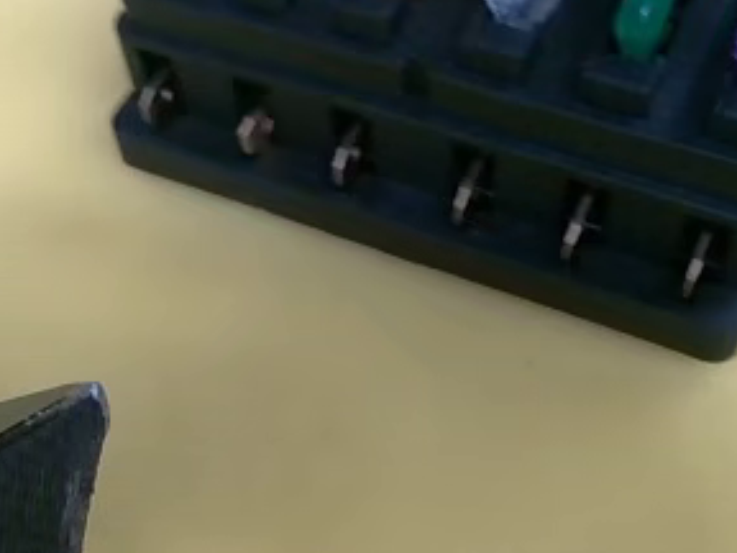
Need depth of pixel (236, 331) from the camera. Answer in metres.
Close to 0.138m.

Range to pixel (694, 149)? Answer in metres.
Roughly 0.116m from the viewpoint.

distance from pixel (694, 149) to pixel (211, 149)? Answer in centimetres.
6.8cm

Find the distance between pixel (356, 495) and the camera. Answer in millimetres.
Close to 122mm.

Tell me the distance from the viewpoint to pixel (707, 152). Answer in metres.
That's 0.115m.

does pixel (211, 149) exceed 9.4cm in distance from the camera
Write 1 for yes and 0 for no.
1

